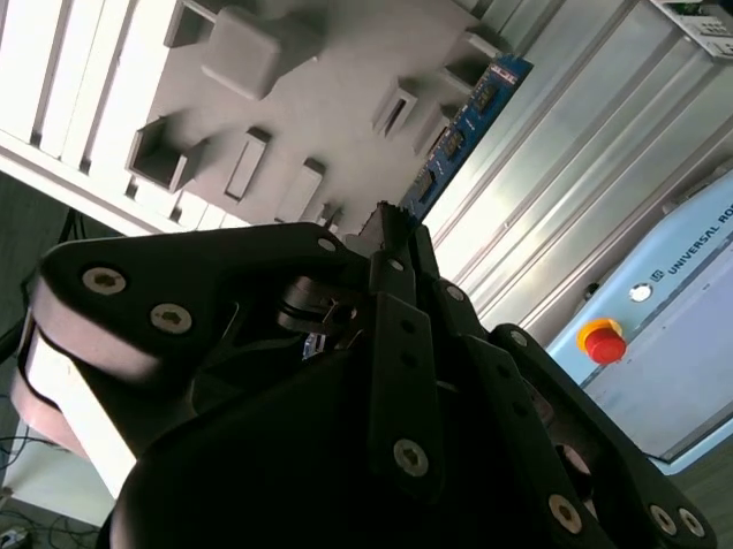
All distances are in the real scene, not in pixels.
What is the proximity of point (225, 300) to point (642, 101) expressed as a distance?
13.58 inches

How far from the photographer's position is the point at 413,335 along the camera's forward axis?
0.095 meters

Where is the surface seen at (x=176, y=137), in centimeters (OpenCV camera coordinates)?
(-14.4, -10.4, 34.5)

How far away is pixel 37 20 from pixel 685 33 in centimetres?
44.0

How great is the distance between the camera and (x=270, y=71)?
0.189 metres

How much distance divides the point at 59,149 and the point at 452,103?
0.311 metres

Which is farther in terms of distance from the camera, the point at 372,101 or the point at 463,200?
the point at 463,200

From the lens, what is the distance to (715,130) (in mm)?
328

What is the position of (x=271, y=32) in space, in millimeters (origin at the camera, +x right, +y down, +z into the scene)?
(-39, -100, 186)

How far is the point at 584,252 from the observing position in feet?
1.262

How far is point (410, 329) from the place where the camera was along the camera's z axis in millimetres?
98

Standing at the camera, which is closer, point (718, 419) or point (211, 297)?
point (211, 297)

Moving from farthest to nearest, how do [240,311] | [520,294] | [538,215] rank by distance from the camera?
[520,294], [538,215], [240,311]

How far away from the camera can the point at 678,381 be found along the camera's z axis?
1.382ft

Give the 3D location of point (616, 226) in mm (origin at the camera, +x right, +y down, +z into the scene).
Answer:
(204, -40, 371)

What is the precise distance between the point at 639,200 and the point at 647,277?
0.062m

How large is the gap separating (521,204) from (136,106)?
307 millimetres

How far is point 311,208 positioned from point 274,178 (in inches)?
1.47

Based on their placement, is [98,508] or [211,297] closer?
[211,297]

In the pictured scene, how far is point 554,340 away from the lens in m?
0.393

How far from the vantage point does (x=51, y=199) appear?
1295mm

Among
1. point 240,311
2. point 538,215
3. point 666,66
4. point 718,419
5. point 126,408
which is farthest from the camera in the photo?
point 718,419

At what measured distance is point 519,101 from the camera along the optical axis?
1.069 feet
